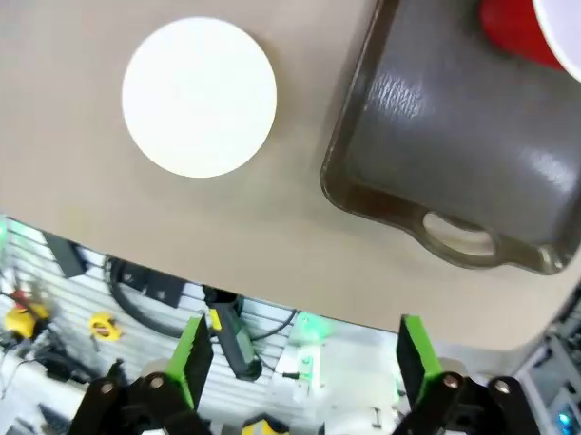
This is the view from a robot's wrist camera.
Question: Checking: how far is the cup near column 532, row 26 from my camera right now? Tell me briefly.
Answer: Estimated at 5.5 inches.

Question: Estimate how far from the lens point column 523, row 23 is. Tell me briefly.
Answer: Estimated at 5.9 inches.

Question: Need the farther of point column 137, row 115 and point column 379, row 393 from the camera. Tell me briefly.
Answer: point column 379, row 393

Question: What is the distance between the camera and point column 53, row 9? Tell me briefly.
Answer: Roughly 8.9 inches.

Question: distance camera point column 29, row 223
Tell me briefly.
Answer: It's about 12.8 inches away.

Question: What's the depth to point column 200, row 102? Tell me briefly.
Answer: It's roughly 8.6 inches from the lens.

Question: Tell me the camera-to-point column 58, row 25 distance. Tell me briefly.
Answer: Looks like 9.1 inches.

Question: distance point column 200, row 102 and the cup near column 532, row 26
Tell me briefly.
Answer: Just about 8.5 inches.

